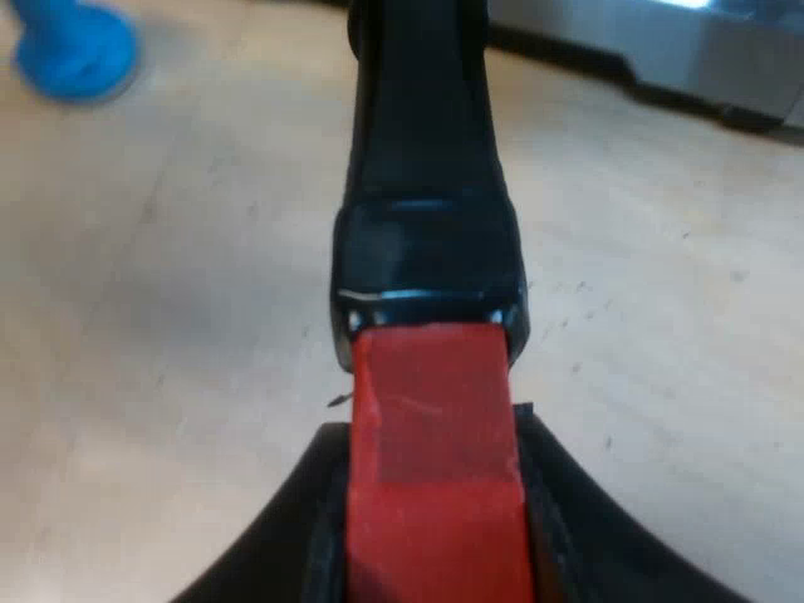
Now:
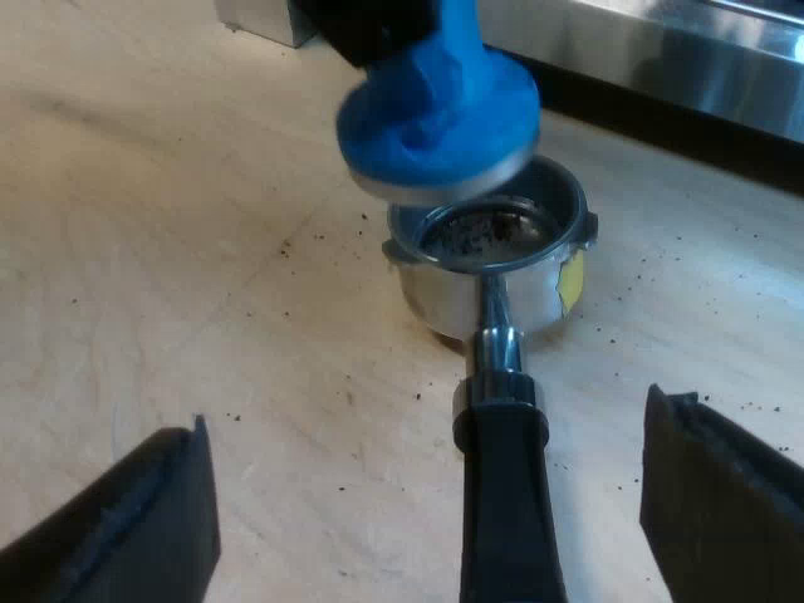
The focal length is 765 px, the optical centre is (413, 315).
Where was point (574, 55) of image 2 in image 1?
out of view
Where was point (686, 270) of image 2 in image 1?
[513, 185]
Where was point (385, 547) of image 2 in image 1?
hidden
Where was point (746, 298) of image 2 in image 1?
[562, 203]
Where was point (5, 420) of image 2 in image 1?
out of view
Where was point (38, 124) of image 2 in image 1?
out of view
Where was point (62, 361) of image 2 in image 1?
out of view
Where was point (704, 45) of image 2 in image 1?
out of view
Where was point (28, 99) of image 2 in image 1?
out of view
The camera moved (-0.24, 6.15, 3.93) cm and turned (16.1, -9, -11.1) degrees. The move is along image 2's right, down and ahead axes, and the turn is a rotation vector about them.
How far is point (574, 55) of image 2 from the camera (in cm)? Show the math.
Match in image 1: out of view, so can't triangulate
Depth by eye ~ 29.2 cm
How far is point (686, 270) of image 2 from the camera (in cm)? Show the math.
Match in image 1: (513, 185)
Lens distortion: small
Without the rotation = (513, 185) rotated by (-16.1, 9, 11.1) degrees = (641, 434)
Shift in y = 434 - 270 = 164 px
Pixels from centre = 434 - 315 = 119 px
Depth = (focal length * move down - pixels from centre * move ahead) / shift = (765 * 6.15 - 119 * 3.93) / 164 = (4704.75 - 467.67) / 164 = 4237.08 / 164 = 25.8 cm
